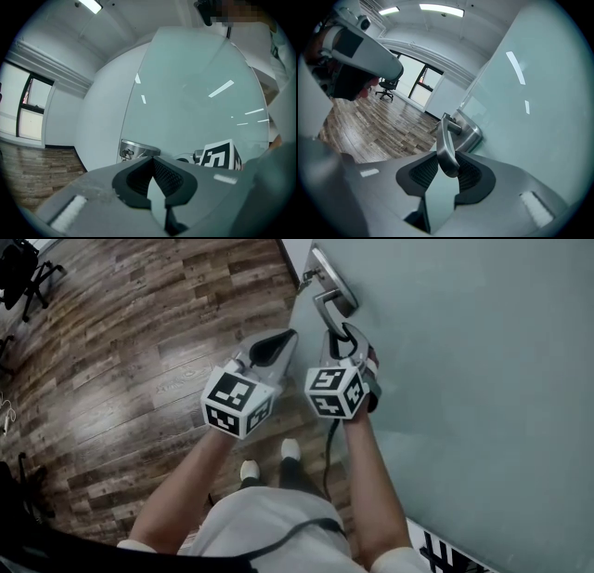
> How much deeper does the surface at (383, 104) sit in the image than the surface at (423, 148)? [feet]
1.1 ft
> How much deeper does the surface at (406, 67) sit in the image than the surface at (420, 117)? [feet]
1.2 ft
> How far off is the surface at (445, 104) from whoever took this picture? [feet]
8.8 ft
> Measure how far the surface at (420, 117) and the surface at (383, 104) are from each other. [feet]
4.1 ft
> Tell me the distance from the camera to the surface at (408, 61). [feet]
8.5 ft
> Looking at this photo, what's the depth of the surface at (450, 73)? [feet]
7.8 ft
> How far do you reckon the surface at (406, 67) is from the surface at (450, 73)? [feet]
7.3 ft
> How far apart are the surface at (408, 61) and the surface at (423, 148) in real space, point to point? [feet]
12.5 ft
